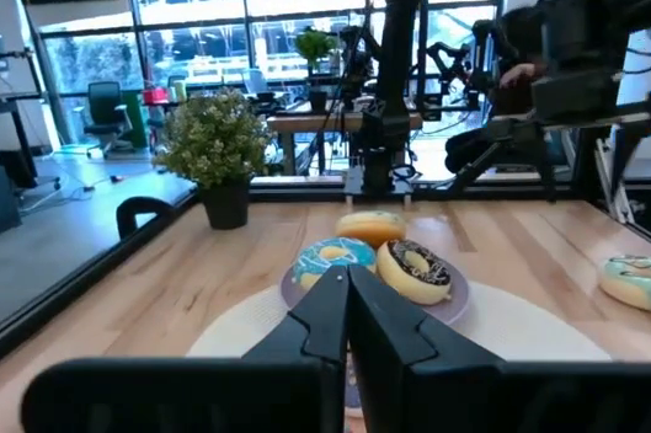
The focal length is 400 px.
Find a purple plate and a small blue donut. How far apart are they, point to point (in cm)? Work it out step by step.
Purple plate: at (448, 310), depth ~ 39.4 cm
Small blue donut: at (336, 250), depth ~ 41.6 cm
Gap across the image ~ 12.4 cm
Depth gap = 41.6 - 39.4 = 2.2 cm
Distance = sqrt(gap across the image**2 + depth gap**2) = sqrt(12.4**2 + 2.2**2) = 12.6 cm
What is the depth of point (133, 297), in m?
0.470
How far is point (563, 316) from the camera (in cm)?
39.1
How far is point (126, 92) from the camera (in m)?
4.244
